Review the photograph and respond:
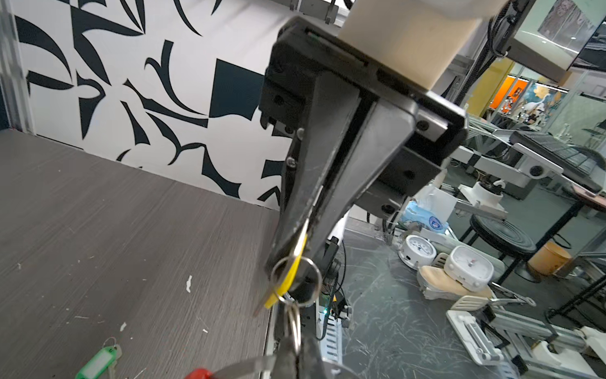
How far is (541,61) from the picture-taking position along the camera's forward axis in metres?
0.561

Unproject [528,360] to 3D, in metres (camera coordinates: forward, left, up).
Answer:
(0.551, -0.449, -0.320)

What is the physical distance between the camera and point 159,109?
27.46 inches

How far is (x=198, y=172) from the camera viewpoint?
773 mm

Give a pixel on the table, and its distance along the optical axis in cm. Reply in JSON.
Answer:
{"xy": [20, 239], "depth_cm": 44.1}

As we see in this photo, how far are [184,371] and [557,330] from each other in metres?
0.818

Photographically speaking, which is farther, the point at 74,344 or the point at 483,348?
the point at 483,348

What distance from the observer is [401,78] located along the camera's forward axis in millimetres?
131

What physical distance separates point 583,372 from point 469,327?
0.248 metres

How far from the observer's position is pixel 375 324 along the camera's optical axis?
0.527m

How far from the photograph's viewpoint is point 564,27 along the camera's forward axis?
1.743 feet

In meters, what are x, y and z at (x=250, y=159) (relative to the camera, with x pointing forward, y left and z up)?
(0.749, 0.143, 0.075)

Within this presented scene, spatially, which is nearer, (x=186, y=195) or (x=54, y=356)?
(x=54, y=356)

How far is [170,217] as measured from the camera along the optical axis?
23.37 inches

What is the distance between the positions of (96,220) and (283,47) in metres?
0.573

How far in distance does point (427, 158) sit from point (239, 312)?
419 mm

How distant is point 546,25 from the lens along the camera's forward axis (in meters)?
0.500

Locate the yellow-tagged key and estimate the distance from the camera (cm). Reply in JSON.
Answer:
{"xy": [274, 299], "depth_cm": 10.7}

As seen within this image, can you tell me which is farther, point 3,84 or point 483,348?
point 3,84
